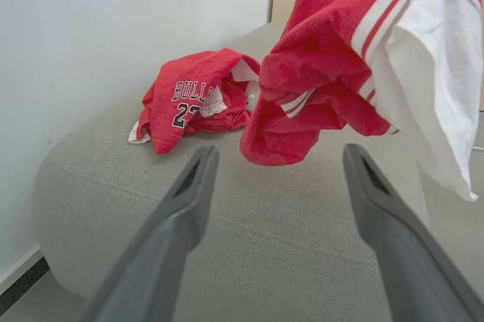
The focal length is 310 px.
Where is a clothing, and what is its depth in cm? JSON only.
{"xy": [194, 99], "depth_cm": 39.1}
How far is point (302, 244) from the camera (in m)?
0.344
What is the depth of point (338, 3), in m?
0.189
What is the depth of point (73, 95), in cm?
58.5
